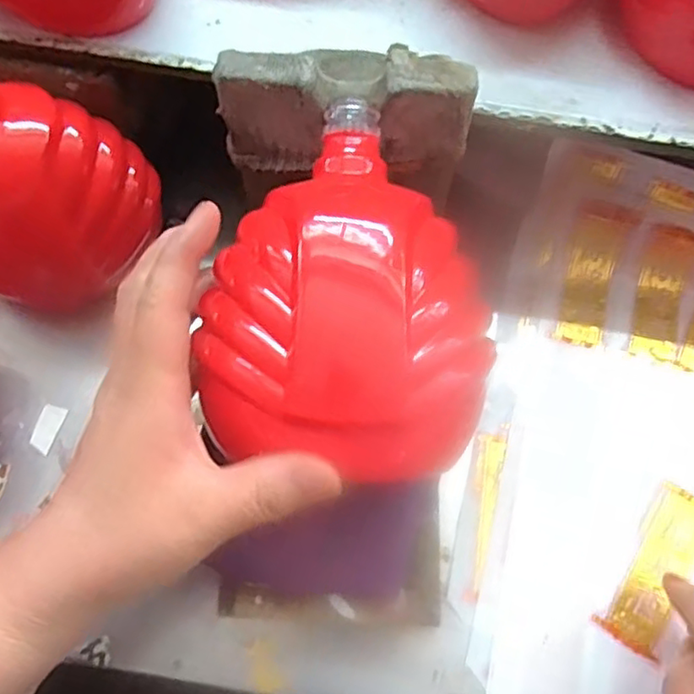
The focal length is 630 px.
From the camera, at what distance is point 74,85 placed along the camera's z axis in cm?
35.2

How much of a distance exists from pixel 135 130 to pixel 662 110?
30.1cm

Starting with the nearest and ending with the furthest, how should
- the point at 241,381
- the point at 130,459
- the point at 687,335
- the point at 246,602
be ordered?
the point at 130,459, the point at 241,381, the point at 246,602, the point at 687,335

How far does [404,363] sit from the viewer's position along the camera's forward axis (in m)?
0.251

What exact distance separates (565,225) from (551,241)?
0.014m

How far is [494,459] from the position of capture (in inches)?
14.66

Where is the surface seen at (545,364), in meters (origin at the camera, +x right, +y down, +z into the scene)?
(0.125, 0.011, 0.396)

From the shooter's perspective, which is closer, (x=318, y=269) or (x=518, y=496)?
(x=318, y=269)

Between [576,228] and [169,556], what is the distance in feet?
1.053

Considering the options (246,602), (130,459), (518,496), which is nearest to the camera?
(130,459)

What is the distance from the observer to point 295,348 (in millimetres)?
248

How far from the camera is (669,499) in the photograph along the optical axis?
0.367 metres

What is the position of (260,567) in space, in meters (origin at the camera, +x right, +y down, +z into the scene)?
(-0.043, 0.109, 0.314)

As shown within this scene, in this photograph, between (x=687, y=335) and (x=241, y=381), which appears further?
(x=687, y=335)

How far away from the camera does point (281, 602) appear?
0.316 metres

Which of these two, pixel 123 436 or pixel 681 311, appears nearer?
pixel 123 436

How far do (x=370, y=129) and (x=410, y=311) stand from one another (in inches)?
3.59

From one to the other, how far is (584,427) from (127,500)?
272 mm

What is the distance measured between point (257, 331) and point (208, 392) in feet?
0.118

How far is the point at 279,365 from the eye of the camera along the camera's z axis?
25.0 centimetres

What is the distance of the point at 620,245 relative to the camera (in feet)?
1.357

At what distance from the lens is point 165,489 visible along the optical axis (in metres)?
0.231

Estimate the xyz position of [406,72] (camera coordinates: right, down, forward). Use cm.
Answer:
(2.7, -12.3, 28.3)
